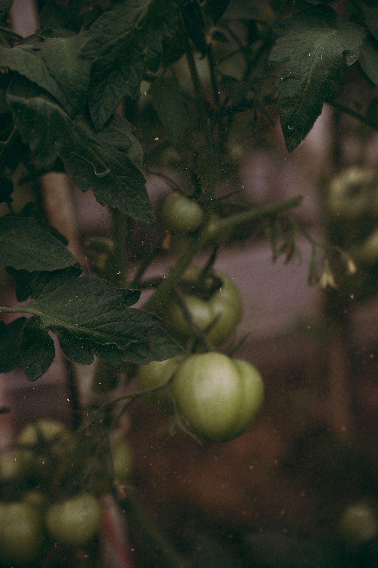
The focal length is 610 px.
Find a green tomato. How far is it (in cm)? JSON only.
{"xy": [217, 395], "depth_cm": 41.5}
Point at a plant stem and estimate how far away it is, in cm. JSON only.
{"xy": [201, 242], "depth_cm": 44.2}
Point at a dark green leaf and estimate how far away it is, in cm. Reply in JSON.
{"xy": [89, 323], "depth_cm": 36.5}
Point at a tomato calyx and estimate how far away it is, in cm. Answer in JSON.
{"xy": [202, 286], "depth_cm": 44.6}
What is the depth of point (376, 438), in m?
0.52
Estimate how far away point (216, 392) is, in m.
0.41
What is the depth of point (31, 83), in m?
0.34
